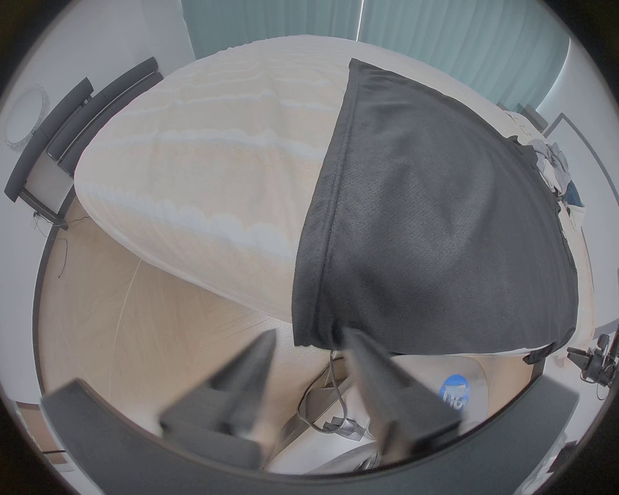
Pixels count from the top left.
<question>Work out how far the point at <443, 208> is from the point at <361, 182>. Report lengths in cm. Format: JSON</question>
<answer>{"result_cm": 6.4}</answer>
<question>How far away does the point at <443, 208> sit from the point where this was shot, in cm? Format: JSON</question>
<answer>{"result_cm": 9.9}</answer>
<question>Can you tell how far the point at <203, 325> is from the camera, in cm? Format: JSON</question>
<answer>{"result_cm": 44.3}</answer>
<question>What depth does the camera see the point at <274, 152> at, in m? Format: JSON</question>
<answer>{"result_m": 0.112}</answer>
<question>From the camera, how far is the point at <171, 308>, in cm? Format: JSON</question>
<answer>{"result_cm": 45.4}</answer>
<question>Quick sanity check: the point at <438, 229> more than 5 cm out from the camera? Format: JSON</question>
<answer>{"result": true}</answer>
